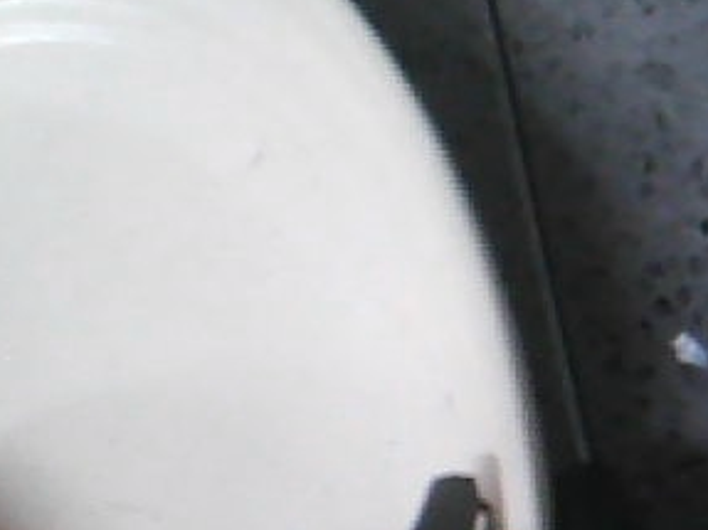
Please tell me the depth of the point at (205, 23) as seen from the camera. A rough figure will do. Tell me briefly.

Looks like 16cm.

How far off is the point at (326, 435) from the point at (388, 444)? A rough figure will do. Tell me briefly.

Roughly 1cm.

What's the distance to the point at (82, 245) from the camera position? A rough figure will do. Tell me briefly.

Roughly 17cm.

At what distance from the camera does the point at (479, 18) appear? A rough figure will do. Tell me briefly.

15cm, roughly.

